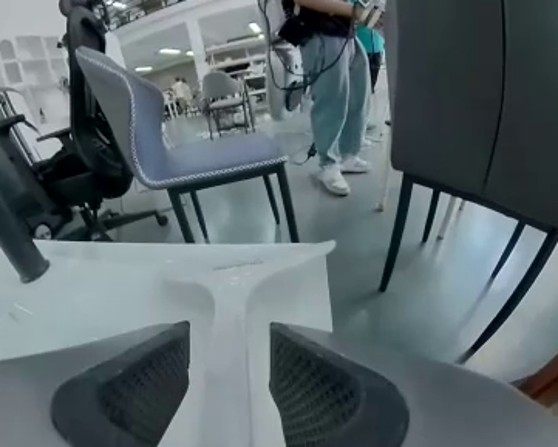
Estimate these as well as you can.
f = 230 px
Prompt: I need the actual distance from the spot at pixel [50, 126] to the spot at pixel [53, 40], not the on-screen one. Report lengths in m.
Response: I get 1.155 m.

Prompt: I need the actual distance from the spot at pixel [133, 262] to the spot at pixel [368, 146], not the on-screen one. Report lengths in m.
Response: I get 1.942 m.

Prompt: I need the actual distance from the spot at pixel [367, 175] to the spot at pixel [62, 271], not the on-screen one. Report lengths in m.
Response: I get 1.475 m.

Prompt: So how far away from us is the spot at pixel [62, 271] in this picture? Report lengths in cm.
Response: The depth is 20.3 cm.

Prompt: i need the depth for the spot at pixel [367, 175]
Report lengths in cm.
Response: About 139.6 cm.

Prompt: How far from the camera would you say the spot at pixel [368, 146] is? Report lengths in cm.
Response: I'd estimate 181.4 cm.

